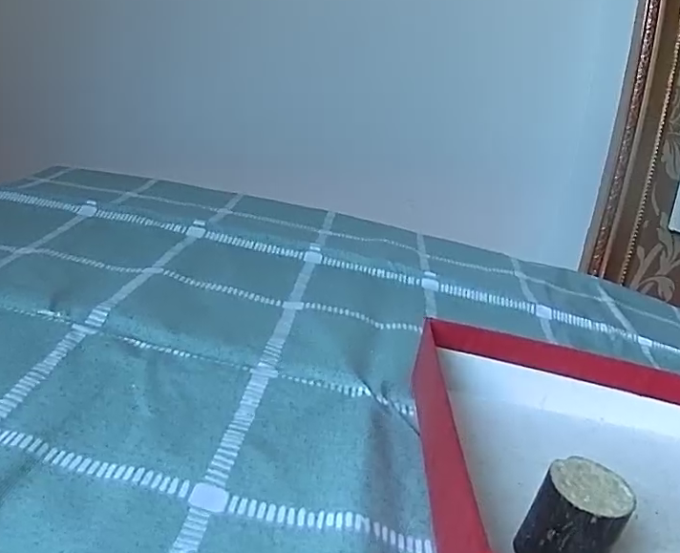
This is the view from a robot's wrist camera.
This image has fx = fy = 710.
Input: Is the distance from the camera to the surface at column 627, row 451 greater than the distance to the surface at column 326, row 294?
(A) No
(B) Yes
Output: (A)
Input: The surface at column 655, row 229 is how far from the surface at column 9, row 191?
(A) 2.721 meters
(B) 1.793 meters
(C) 1.181 meters
(D) 0.778 meters
Output: (D)
Input: Tell me how far into the scene the surface at column 43, row 345 sits, measured from the camera.
(A) 0.300 meters
(B) 0.139 meters
Output: (A)
Input: How far does the surface at column 655, row 229 lie from the point of view of this shot?
(A) 0.892 meters
(B) 1.646 meters
Output: (A)
